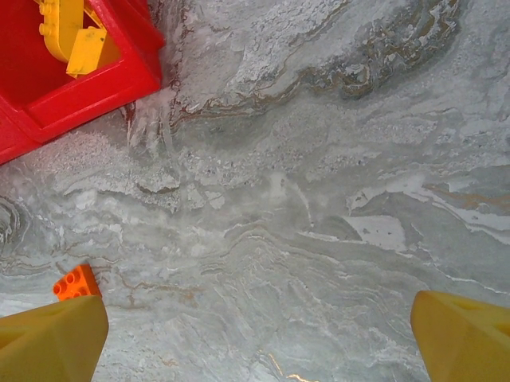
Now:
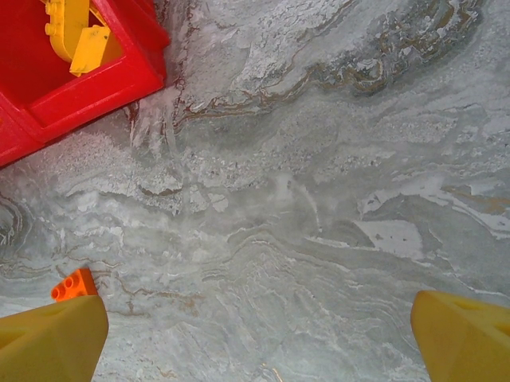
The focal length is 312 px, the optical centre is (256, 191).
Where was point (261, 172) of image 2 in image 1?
[256, 171]
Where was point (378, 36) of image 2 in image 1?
[365, 42]
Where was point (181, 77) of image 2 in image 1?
[176, 78]
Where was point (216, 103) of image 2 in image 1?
[211, 104]
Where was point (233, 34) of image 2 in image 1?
[227, 37]
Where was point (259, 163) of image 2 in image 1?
[254, 162]
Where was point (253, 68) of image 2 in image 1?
[247, 70]
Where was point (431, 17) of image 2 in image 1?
[414, 26]
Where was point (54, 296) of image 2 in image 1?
[56, 292]
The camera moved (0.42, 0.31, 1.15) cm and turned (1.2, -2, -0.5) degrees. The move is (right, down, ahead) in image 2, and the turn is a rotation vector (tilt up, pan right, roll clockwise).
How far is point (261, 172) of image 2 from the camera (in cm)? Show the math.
Same point in image 1: (256, 171)
Lens distortion: small
Corrected for the turn = (256, 171) rotated by (-1.2, 2, 0.5) degrees = (267, 178)
Shift in x = 267 - 261 = 6 px, too small to triangulate
Depth by eye ≈ 20.4 cm
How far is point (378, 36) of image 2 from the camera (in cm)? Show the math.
Same point in image 1: (365, 42)
Lens distortion: small
Corrected for the turn = (365, 42) rotated by (-1.2, 2, 0.5) degrees = (378, 49)
Shift in y = 49 - 36 = 13 px
Pixels from centre = 49 - 191 = -142 px
Depth = (focal length × move down - pixels from centre × move ahead) / shift = (312 × 0.31 - (-142) × 1.15) / 13 = (96.72 - (-163.3)) / 13 = 260.02 / 13 = 20.0 cm
